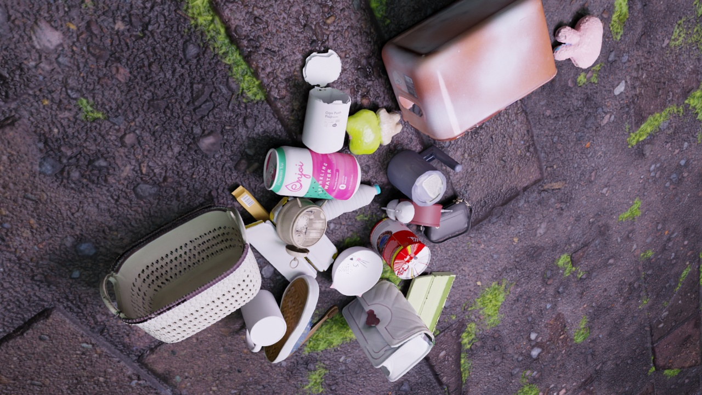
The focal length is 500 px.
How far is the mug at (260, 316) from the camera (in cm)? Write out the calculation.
Edges: (257, 292), (279, 341)
Physical size ~ 10.9 cm
Size in pixels = sqrt((279 - 257)**2 + (341 - 292)**2) = 54 px
Distance = focal length * physical size / size in pixels = 500 * 10.9 / 54 = 100.9 cm
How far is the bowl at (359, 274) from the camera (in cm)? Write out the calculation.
Edges: (331, 272), (382, 271)
Physical size ~ 11.1 cm
Size in pixels = sqrt((382 - 331)**2 + (272 - 271)**2) = 51 px
Distance = focal length * physical size / size in pixels = 500 * 11.1 / 51 = 108.8 cm
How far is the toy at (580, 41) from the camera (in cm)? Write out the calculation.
Edges: (585, 15), (585, 68)
Physical size ~ 11.2 cm
Size in pixels = 68 - 15 = 53 px
Distance = focal length * physical size / size in pixels = 500 * 11.2 / 53 = 105.7 cm
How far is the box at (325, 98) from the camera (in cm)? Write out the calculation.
Edges: (329, 49), (327, 154)
Physical size ~ 18.3 cm
Size in pixels = sqrt((329 - 327)**2 + (154 - 49)**2) = 105 px
Distance = focal length * physical size / size in pixels = 500 * 18.3 / 105 = 87.1 cm
